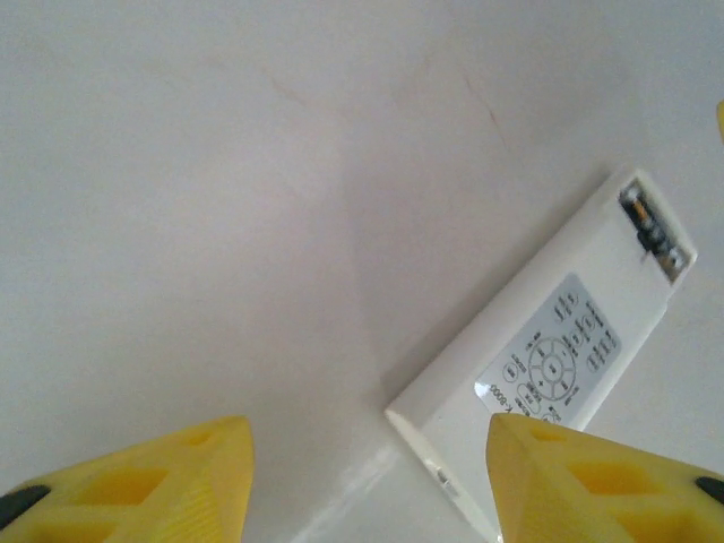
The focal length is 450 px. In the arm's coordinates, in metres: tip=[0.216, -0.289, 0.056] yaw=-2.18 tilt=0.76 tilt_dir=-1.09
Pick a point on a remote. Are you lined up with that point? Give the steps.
Remote: at (543, 373)
Spot straight below the gripper: (312, 417)
Error right in the picture ≈ 0.073 m
Error up in the picture ≈ 0.011 m
Picture right, in the arm's axes = (cos(yaw), sin(yaw)) = (cos(-2.18), sin(-2.18)) = (-0.572, -0.820)
Picture up, in the arm's axes = (-sin(yaw), cos(yaw)) = (0.820, -0.572)
Move = error right * picture right + error up * picture up = 0.073 * (-0.572, -0.820) + 0.011 * (0.820, -0.572) = (-0.033, -0.066) m
Goal = tip + move = (0.216, -0.289) + (-0.033, -0.066) = (0.183, -0.355) m
Length of the move = sqrt((-0.033)^2 + (-0.066)^2) = 0.074 m
Lined up (within 0.02 m)? 0.074 >= 0.02, so no
